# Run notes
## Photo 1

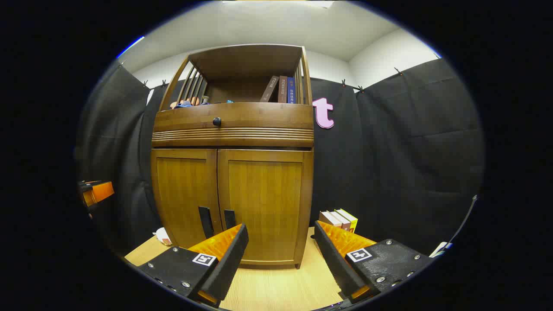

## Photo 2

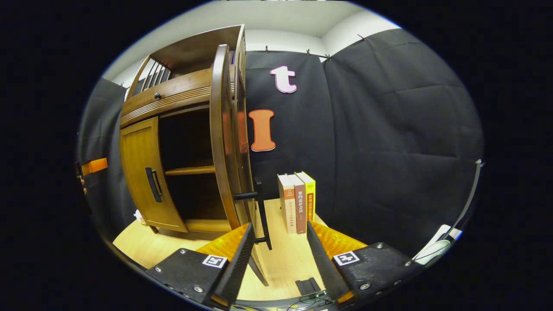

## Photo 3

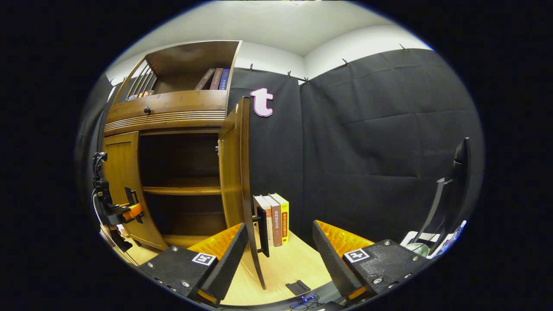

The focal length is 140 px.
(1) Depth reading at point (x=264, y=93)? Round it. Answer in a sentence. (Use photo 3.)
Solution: The camera is separated from point (x=264, y=93) by 1.09 m.
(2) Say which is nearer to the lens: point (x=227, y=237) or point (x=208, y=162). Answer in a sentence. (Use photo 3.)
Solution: Between point (x=227, y=237) and point (x=208, y=162), the lens is nearest to point (x=227, y=237).
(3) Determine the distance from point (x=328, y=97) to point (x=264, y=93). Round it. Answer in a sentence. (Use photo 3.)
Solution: Point (x=264, y=93) lies at a distance from point (x=328, y=97) of about 0.56 m.
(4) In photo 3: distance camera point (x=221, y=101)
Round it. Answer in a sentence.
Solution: Seen from the camera, point (x=221, y=101) lies at a depth of 0.41 m.
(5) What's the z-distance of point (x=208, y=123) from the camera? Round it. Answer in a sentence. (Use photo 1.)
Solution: Relative to the camera, point (x=208, y=123) sits at a depth of 0.38 m.
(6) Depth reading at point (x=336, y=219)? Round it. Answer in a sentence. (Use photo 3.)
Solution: The distance between the lens and point (x=336, y=219) is 0.87 m.
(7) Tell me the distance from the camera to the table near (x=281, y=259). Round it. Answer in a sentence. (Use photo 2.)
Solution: The camera sees the table near (x=281, y=259) at a depth of 0.38 m.
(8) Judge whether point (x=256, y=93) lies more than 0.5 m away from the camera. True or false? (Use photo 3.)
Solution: true
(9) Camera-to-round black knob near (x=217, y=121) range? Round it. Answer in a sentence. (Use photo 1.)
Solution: The round black knob near (x=217, y=121) has a depth from the camera of 0.36 m.
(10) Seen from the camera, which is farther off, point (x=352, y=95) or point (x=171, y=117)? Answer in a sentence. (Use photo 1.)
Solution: Ranking point (x=352, y=95) and point (x=171, y=117) by depth, the farther comes out as point (x=352, y=95).
